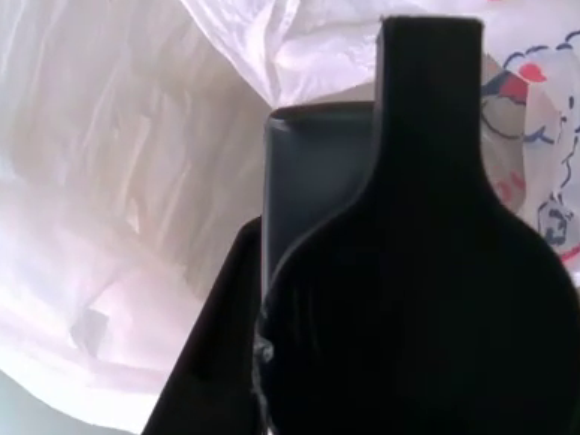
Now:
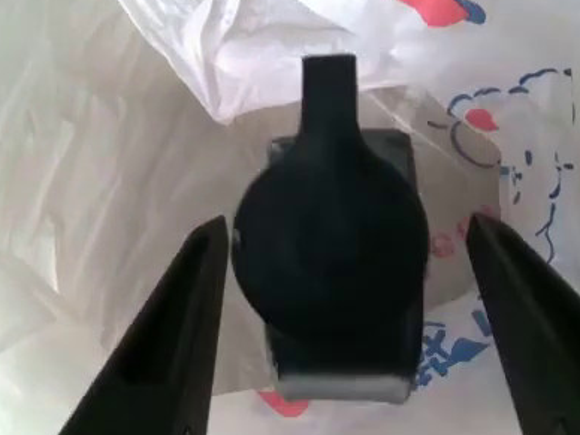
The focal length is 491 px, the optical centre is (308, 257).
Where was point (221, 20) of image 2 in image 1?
[281, 22]
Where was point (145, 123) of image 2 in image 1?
[210, 115]
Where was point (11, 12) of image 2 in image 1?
[99, 28]
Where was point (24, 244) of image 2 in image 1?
[116, 222]
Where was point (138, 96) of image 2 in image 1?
[202, 92]
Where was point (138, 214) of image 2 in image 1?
[207, 193]
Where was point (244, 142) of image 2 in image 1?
hidden
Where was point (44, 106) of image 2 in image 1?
[125, 106]
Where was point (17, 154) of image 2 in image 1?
[106, 147]
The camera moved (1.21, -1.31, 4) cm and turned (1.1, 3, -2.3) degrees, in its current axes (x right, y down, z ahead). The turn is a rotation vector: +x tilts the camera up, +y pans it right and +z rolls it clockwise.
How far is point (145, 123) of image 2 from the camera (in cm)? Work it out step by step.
In image 1: (210, 115)
Lens distortion: small
Without the rotation = (210, 115) rotated by (-1.1, -3, 2.3) degrees = (189, 119)
Shift in x = 189 − 145 = 44 px
Pixels from centre = 189 − 308 = -119 px
Depth = (focal length × move right − pixels from centre × move ahead) / shift = (491 × 1.21 − (-119) × 4) / 44 = (594.11 − (-476)) / 44 = 1070.11 / 44 = 24.3 cm
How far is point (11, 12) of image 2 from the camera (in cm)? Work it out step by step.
In image 1: (99, 28)
Lens distortion: small
Without the rotation = (99, 28) rotated by (-1.1, -3, 2.3) degrees = (79, 25)
Shift in x = 79 − 11 = 68 px
Pixels from centre = 79 − 308 = -229 px
Depth = (focal length × move right − pixels from centre × move ahead) / shift = (491 × 1.21 − (-229) × 4) / 68 = (594.11 − (-916)) / 68 = 1510.11 / 68 = 22.2 cm
